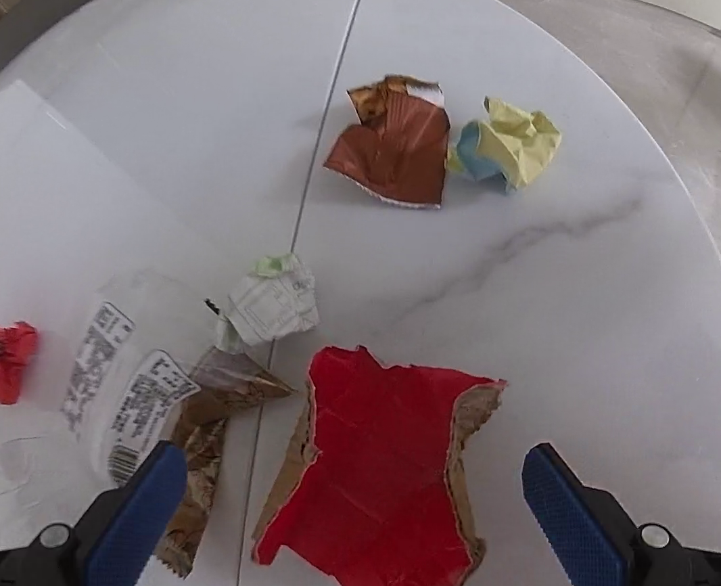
### What's the range from the camera to point <378, 122> in cm?
17.2cm

### How far away does point <143, 159> sit from the point where this was shot in cm?
22.5cm

### Give an estimate of the distance between point <80, 382> and point <127, 201>. Report lengths in cm.
12.2cm

### Depth reading at point <231, 151> in cm?
20.9cm

### What depth would a depth sensor at the camera report for point <80, 382> in cm?
13.8cm

### How far is point <356, 360> from me, looking through this camera in cm?
14.0cm

### Camera distance of point <26, 333> in cm?
18.6cm

